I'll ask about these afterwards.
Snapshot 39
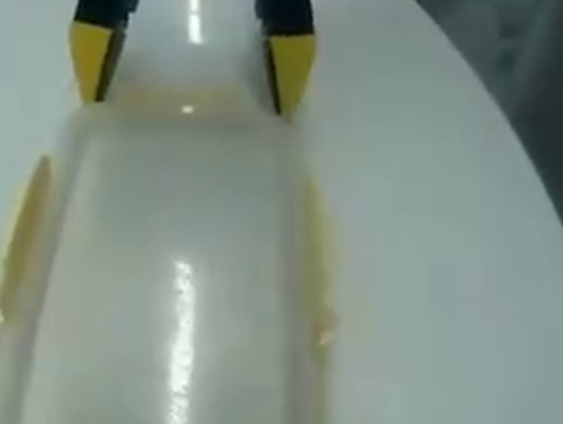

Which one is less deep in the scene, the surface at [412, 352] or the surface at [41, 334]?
The surface at [41, 334]
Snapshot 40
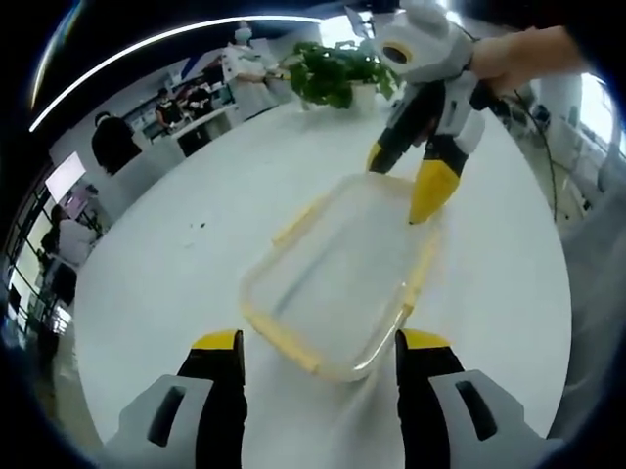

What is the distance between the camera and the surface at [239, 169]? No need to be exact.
47 cm
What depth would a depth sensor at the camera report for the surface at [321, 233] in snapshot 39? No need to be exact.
18 cm
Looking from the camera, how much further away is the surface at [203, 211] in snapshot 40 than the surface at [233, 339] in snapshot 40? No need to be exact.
28 cm
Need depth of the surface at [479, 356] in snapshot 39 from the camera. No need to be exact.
16 cm
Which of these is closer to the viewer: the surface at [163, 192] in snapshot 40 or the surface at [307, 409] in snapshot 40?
The surface at [307, 409] in snapshot 40
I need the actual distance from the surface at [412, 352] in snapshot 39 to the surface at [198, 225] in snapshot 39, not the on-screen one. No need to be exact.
10 cm
